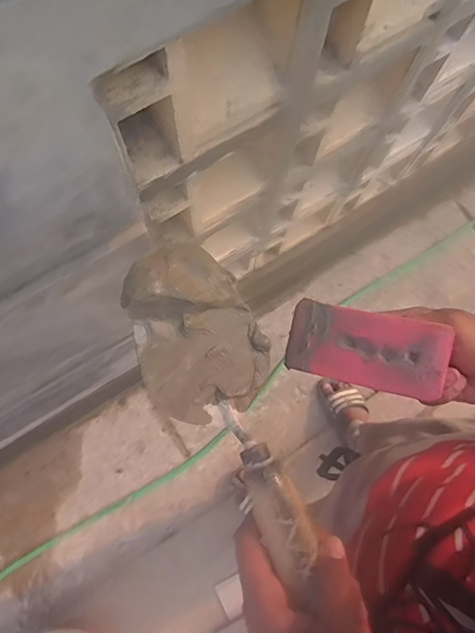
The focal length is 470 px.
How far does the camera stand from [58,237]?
0.41 meters

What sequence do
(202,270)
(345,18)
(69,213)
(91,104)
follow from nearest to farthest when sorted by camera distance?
1. (91,104)
2. (202,270)
3. (69,213)
4. (345,18)

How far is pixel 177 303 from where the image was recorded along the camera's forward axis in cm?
34.2

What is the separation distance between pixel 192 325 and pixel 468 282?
60.23 inches

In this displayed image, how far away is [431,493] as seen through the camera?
39.5 centimetres

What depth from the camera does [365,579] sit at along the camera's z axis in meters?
0.37

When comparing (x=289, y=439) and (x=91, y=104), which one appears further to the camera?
(x=289, y=439)

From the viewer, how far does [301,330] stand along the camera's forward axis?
39.5cm

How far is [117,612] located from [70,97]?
156.3 cm

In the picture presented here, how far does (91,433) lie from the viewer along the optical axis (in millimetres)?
1453

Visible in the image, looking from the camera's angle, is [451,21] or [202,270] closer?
[202,270]

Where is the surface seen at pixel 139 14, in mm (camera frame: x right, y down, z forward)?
(-53, -164, 257)

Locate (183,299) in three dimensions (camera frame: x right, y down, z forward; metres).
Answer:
(-0.039, -0.012, 0.339)

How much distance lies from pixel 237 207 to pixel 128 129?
0.740ft

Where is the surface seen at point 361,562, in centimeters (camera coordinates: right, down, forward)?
(10.1, 20.0, 38.5)

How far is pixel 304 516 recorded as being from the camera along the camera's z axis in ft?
1.02

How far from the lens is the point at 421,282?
1.63 m

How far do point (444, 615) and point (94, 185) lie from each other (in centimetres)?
38.5

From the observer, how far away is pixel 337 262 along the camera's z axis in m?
1.63

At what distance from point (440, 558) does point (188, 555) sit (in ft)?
4.23

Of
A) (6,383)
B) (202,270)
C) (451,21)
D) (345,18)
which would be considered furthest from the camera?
(6,383)

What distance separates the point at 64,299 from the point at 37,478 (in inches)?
46.94

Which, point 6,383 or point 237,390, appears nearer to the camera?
point 237,390
